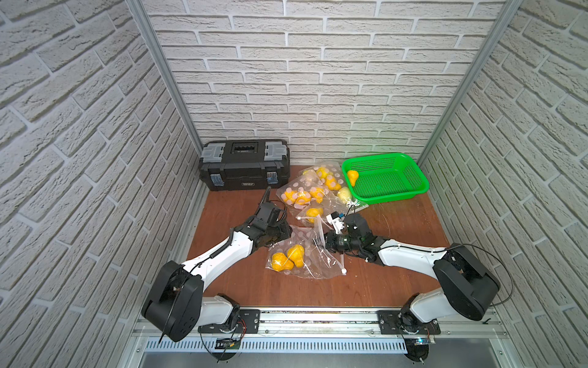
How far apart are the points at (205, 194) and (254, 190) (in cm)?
25.5
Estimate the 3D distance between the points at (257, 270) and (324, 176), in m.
0.533
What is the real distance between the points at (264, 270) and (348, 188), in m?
0.511
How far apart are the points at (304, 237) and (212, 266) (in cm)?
46.3
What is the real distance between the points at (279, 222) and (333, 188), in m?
0.431
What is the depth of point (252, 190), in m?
1.097
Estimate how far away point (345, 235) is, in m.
0.761
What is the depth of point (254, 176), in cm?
102.2
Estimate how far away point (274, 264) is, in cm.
83.2
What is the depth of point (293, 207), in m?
1.003
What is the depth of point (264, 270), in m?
0.871
